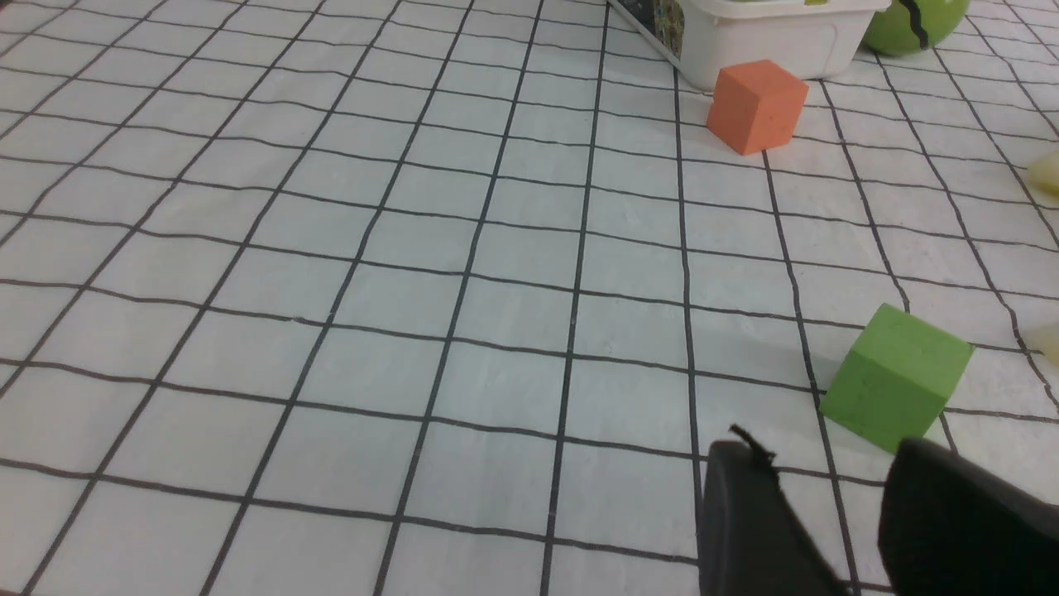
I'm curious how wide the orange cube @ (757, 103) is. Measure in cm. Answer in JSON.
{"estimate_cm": 4.8}

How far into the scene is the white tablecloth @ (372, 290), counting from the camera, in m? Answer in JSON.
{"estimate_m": 0.305}

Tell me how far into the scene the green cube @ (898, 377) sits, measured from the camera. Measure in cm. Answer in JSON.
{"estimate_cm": 25.2}

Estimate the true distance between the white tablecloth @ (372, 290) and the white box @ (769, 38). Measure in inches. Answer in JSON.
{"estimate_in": 11.3}

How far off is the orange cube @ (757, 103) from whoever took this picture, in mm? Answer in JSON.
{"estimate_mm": 391}

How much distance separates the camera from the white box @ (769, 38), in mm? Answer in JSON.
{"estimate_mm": 439}

